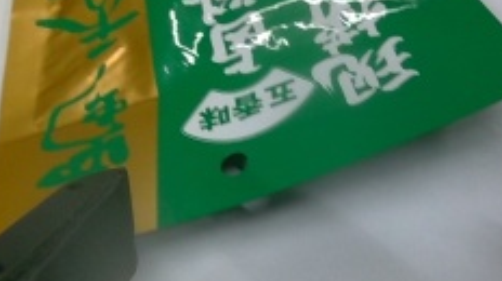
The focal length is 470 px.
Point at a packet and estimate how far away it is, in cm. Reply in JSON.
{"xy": [254, 35], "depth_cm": 15.3}
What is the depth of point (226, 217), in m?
0.134
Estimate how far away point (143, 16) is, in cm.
17.0
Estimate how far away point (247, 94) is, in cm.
14.7
